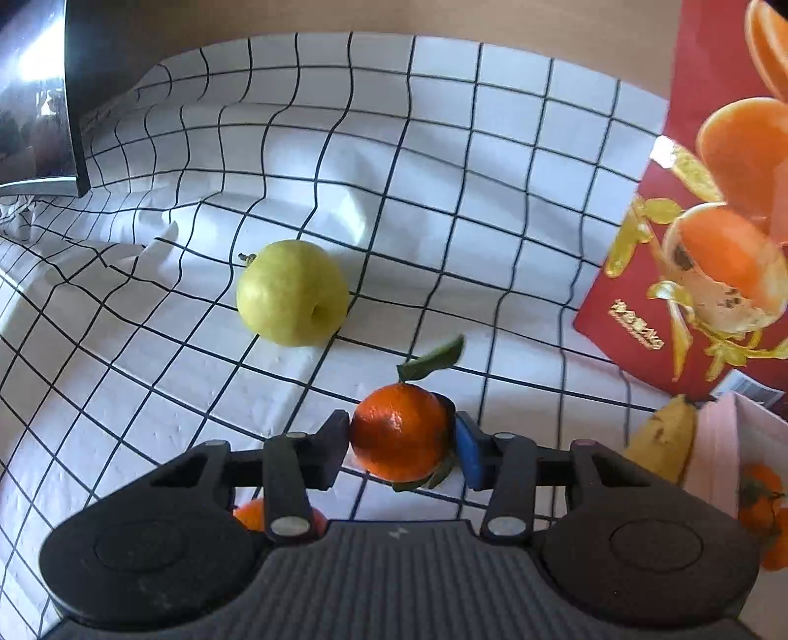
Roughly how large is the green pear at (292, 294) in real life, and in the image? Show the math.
Actual size ≈ 5.8 cm
Opposite edges: (292, 240), (292, 346)
Size in pixels = 346 − 240 = 106 px
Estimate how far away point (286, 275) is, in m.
0.181
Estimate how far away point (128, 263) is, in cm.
24.0
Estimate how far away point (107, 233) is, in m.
0.272
